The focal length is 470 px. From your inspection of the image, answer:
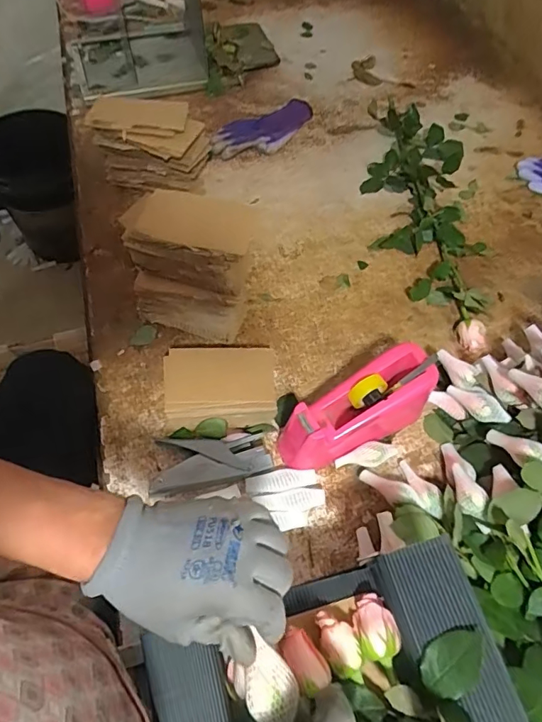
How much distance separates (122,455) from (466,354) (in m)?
0.51

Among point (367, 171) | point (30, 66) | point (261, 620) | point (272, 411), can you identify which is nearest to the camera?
point (261, 620)

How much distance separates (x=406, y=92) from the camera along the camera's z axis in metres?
1.02

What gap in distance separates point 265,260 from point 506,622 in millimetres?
578

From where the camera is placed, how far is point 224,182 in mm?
858

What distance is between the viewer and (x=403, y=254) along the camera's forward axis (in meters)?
0.79

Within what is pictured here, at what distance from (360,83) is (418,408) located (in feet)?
2.57

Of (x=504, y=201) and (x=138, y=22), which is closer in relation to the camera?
(x=504, y=201)

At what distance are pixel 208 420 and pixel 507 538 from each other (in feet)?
1.19

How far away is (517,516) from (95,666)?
426 millimetres

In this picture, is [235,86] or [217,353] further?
[235,86]

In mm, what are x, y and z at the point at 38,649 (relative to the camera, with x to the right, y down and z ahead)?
(-146, 181, 296)

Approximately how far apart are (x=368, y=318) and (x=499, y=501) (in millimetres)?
319

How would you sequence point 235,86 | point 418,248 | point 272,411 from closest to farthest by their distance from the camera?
1. point 272,411
2. point 418,248
3. point 235,86

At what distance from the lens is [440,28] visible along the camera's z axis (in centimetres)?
121.1

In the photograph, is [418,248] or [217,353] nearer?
[217,353]

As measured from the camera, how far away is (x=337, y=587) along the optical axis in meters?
0.43

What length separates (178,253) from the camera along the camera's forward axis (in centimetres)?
56.0

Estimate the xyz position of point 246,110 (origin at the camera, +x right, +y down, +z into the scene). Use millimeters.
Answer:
(-48, -494, 930)

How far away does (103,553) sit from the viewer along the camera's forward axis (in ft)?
0.99

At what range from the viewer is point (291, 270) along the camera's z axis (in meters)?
0.77

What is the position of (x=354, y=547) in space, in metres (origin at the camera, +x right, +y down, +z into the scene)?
(0.099, 0.223, 0.562)

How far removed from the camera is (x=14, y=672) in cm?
25.2
